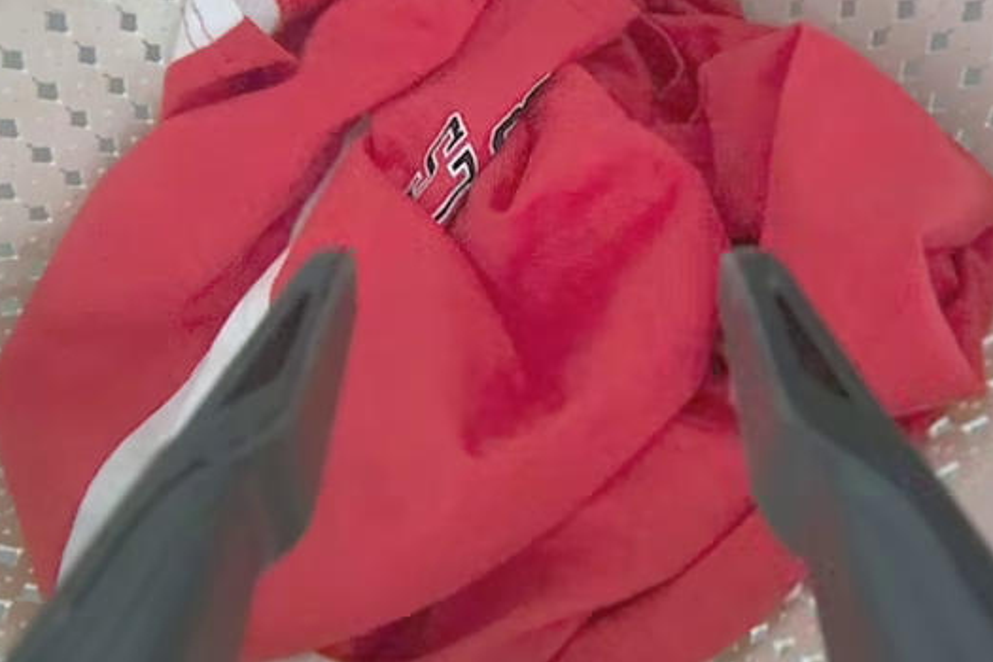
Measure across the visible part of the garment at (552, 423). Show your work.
Physical span ~ 20.0 cm
Edge pixels: (171, 66), (759, 617)
Apparent span = sqrt((759 - 171)**2 + (617 - 66)**2) = 806 px
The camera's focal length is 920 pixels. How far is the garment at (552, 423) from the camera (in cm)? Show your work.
Depth = focal length * physical span / apparent span = 920 * 20.0 / 806 = 22.8 cm
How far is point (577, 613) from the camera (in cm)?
20.8
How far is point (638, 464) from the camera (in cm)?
21.4
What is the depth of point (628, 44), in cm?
27.8
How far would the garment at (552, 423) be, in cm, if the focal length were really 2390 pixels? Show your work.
Depth = focal length * physical span / apparent span = 2390 * 20.0 / 806 = 59.3 cm
